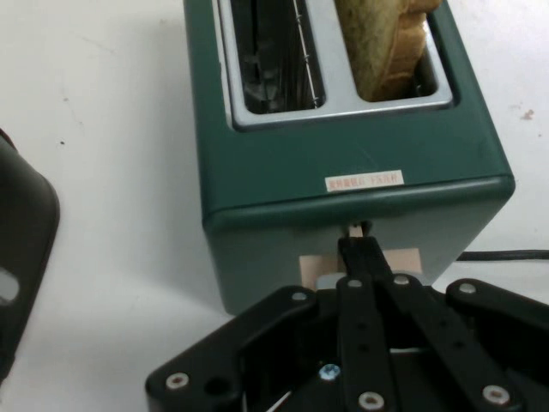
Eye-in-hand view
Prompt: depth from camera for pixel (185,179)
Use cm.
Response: 39.2 centimeters

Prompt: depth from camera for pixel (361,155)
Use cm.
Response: 21.3 centimeters

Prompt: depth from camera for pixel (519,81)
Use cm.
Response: 43.7 centimeters

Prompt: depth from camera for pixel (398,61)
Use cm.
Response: 24.0 centimeters

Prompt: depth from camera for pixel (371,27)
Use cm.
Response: 25.3 centimeters

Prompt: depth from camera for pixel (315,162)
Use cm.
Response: 21.2 centimeters

